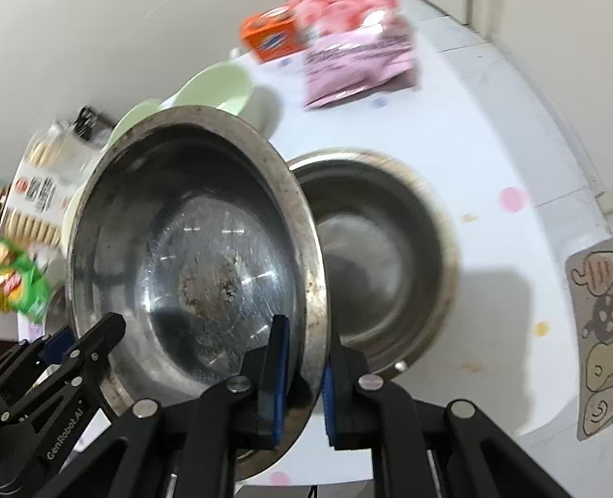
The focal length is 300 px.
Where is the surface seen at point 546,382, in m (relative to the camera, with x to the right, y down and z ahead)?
(0.210, 0.117, 0.183)

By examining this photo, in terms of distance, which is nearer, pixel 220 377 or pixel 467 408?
pixel 467 408

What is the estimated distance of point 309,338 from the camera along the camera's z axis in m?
0.09

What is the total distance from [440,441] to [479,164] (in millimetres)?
257

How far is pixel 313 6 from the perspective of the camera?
0.762 ft

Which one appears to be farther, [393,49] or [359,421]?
[393,49]

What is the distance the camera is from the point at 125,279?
17.9 centimetres

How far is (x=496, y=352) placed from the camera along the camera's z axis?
20.7cm

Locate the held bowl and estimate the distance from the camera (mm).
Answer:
[198, 274], 172 mm

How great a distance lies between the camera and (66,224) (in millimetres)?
356

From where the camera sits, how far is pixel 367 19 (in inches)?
8.87

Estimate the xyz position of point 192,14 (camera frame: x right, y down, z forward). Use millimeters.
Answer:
(-359, -744, 695)

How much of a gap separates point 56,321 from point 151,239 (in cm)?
37.3

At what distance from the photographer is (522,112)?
0.88m

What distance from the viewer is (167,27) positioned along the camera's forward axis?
70.8 centimetres

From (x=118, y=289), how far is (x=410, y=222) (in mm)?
219

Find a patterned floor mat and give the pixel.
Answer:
(612,333)

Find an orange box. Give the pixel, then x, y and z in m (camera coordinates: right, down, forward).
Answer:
(272, 38), at (-0.043, -0.269, 0.317)

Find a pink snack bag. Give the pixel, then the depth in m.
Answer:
(356, 38), 0.238 m

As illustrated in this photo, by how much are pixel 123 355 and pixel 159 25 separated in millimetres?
1007

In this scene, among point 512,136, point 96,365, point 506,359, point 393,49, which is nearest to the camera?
point 96,365
